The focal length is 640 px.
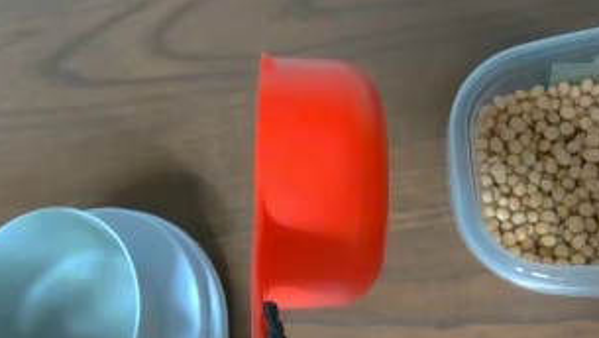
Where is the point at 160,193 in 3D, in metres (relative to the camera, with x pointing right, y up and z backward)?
(-0.093, -0.017, -0.418)

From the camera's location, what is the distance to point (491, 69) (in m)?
0.31

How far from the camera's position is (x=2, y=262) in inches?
13.49

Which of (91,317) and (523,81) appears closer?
(523,81)

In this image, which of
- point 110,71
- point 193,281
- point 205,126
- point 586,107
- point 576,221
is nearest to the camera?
point 576,221

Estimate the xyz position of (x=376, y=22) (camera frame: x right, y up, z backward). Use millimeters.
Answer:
(48, 93, -423)

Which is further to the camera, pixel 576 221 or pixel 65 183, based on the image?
pixel 65 183

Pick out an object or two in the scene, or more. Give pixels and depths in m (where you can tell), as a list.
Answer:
- empty bowl [57,333]: 0.363 m
- red scoop [319,183]

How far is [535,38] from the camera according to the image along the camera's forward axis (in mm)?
389

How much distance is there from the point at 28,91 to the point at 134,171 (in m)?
0.13

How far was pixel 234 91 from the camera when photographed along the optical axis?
1.419 ft

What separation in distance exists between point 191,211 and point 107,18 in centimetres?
18.3

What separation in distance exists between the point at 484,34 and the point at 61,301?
30.0 centimetres

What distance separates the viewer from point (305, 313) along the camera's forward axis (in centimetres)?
36.2

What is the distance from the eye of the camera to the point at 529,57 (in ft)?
1.01

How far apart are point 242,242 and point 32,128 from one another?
0.658ft

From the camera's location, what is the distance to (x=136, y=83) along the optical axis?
1.504ft

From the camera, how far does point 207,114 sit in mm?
432
